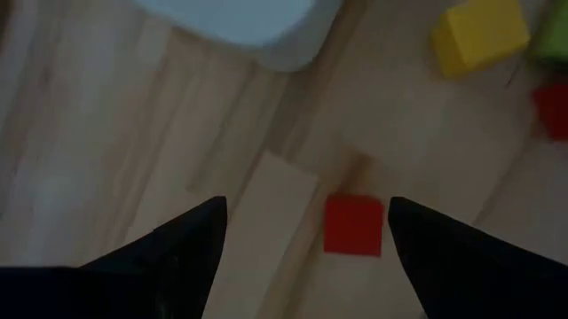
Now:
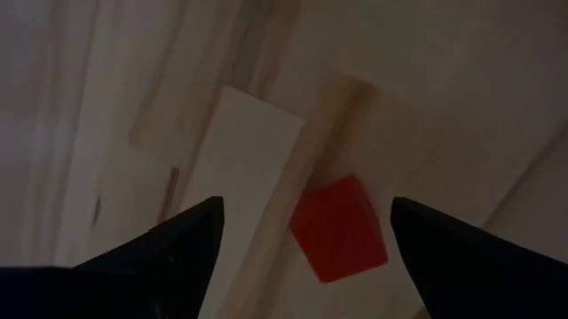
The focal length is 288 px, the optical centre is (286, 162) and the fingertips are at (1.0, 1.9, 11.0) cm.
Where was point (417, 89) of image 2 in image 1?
[402, 156]
